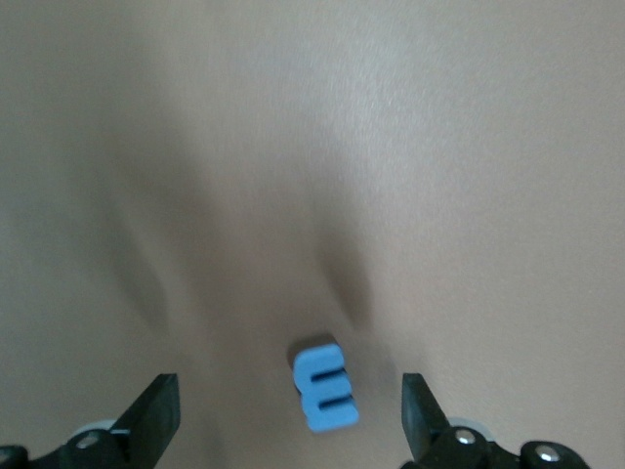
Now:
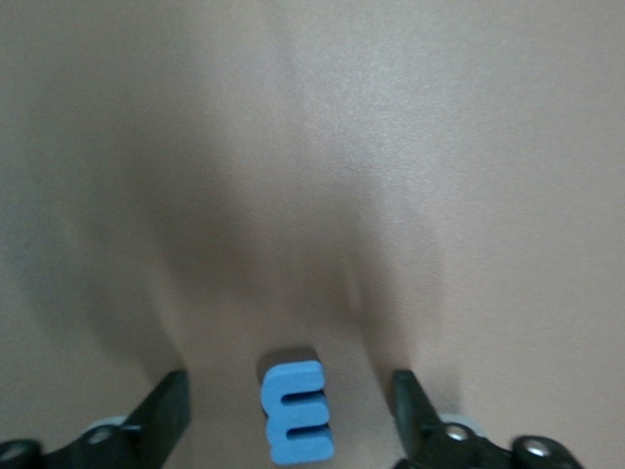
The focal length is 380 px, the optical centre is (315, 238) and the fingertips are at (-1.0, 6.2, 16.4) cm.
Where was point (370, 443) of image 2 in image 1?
[388, 406]
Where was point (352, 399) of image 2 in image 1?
[368, 372]
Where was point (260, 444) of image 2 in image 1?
[296, 416]
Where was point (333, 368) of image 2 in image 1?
[350, 349]
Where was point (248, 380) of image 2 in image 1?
[281, 366]
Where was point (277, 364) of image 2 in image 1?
[304, 351]
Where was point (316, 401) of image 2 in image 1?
[340, 377]
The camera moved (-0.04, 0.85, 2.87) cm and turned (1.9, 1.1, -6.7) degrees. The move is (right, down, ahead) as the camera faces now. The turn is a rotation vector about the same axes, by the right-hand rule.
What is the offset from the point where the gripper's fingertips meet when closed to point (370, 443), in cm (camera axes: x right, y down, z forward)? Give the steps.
In image 1: (388, 406)
Lens distortion: small
Corrected for the turn = (388, 406) rotated by (-1.9, -1.1, 6.7) degrees = (361, 428)
Parallax in y = 428 - 443 = -15 px
Pixels from centre = 428 - 238 = 190 px
Depth = (focal length × move down - pixels from centre × move ahead) / parallax = (380 × 0.85 - 190 × 2.87) / (-15) = (323 - 545.3) / (-15) = -222.3 / (-15) = 14.8 cm
Right of the camera = (x - centre x) × depth / focal length = (370 - 315) × 14.8 / 380 = 2.1 cm
Down from the camera = (y - centre y) × depth / focal length = (443 - 238) × 14.8 / 380 = 8.0 cm
From the fingertips = (right, down, depth) - fingertips = (2.1, 8.0, 14.8) - (-1.0, 6.2, 16.4) = (3.1, 1.8, -1.6) cm
Between the fingers? maybe
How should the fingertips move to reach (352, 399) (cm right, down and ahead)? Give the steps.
In image 1: (368, 372)
Lens distortion: small
Corrected for the turn = (368, 372) rotated by (-1.9, -1.1, 6.7) degrees = (344, 391)
Parallax in x = 344 - 352 = -8 px, too small to triangulate
Depth ≈ 14.6 cm
Right of the camera = (x - centre x) × depth / focal length = (352 - 315) × 14.6 / 380 = 1.4 cm
Down from the camera = (y - centre y) × depth / focal length = (399 - 238) × 14.6 / 380 = 6.2 cm
From the fingertips = (right, down, depth) - fingertips = (1.4, 6.2, 14.6) - (-1.0, 6.2, 16.4) = (2.4, 0.0, -1.8) cm
Between the fingers? maybe
